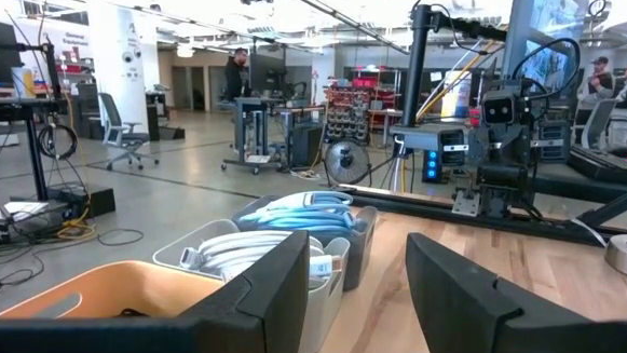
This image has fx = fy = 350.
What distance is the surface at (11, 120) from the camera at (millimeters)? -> Approximately 2862 millimeters.
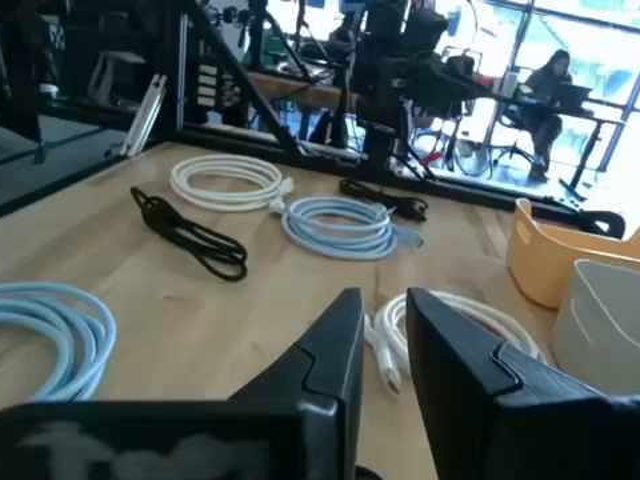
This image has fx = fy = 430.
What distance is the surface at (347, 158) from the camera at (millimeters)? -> Approximately 769 millimeters.
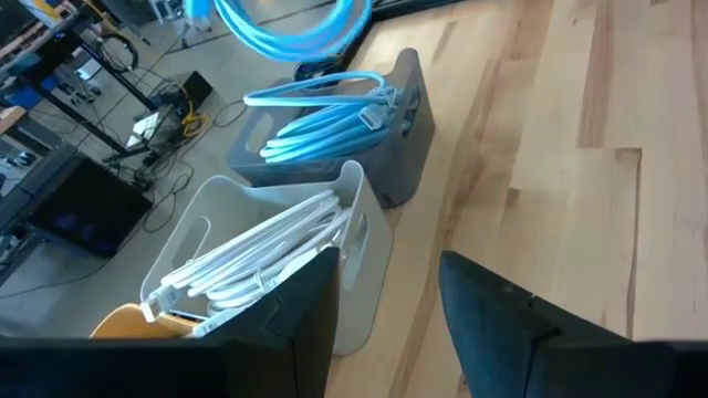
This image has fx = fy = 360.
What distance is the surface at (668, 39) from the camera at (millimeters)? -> Approximately 314 millimeters.
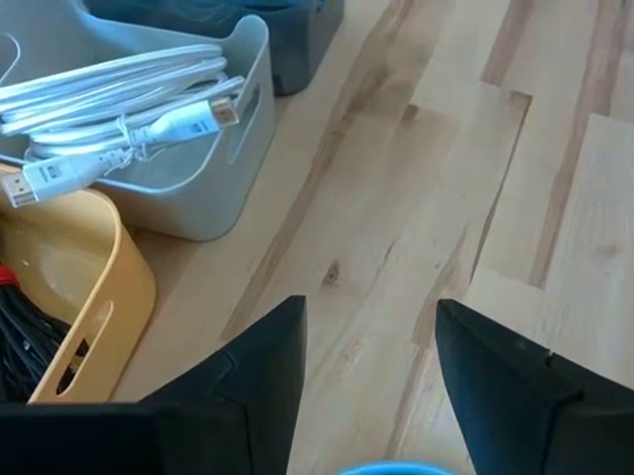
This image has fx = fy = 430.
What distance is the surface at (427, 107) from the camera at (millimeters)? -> Approximately 336 millimeters.
